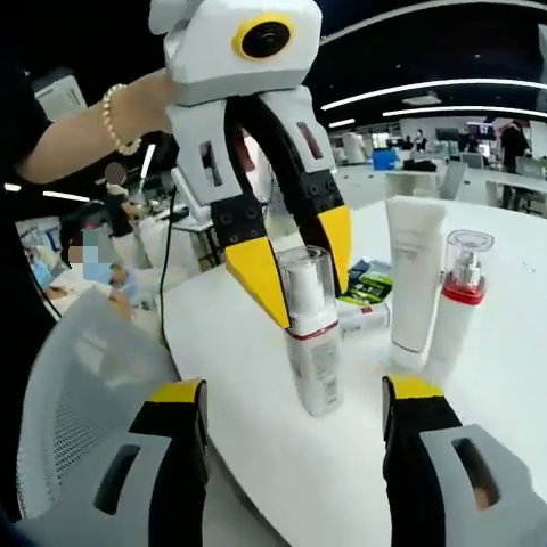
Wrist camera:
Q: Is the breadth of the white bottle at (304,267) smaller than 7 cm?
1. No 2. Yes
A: 2
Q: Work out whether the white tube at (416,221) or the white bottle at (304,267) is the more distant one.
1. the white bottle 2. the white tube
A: 2
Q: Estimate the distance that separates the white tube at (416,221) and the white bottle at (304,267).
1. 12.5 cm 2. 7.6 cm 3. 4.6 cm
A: 1
